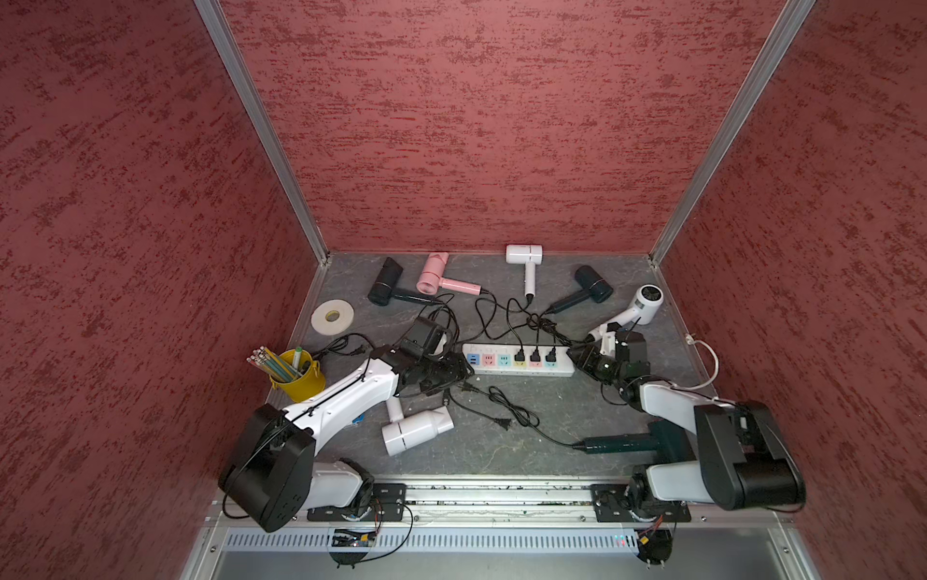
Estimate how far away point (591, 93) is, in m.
0.84
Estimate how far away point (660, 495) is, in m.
0.62
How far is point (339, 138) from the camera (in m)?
0.94
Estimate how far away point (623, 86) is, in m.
0.83
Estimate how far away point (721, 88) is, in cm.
84.6
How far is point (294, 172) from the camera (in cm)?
101.7
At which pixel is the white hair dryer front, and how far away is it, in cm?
(403, 432), 78.7 cm
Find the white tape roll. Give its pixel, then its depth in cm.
(332, 317), 105.8 cm
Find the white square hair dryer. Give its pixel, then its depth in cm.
(530, 255), 115.5 cm
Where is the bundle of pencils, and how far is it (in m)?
(263, 357), 0.781 m
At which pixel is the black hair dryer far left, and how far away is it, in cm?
(383, 290), 106.6 cm
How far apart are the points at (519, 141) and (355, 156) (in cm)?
45.7
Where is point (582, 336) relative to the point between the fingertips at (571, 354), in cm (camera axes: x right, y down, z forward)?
5.6, -3.6, 8.5
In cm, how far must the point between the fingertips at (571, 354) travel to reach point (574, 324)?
14.0
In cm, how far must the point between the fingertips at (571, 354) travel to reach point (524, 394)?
16.7
